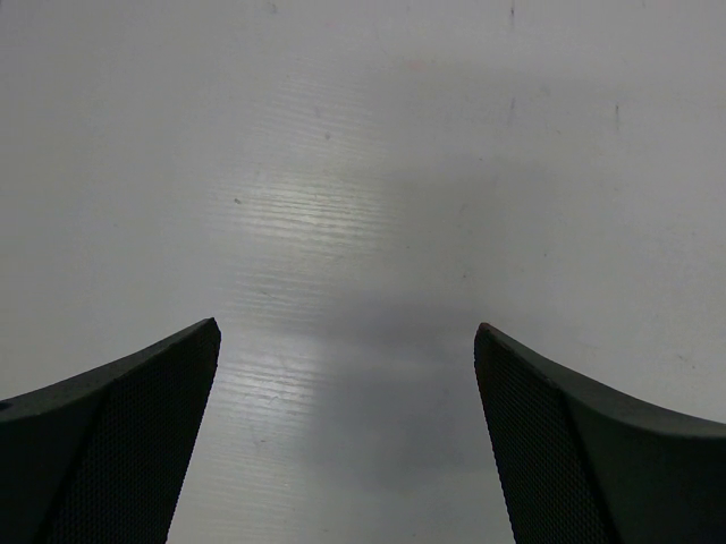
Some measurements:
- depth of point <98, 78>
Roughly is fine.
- about 26 cm
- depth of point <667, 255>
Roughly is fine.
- about 27 cm
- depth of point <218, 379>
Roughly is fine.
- about 26 cm
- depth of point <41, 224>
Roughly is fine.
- about 26 cm
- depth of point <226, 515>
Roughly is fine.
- about 26 cm
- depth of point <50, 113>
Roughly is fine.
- about 26 cm
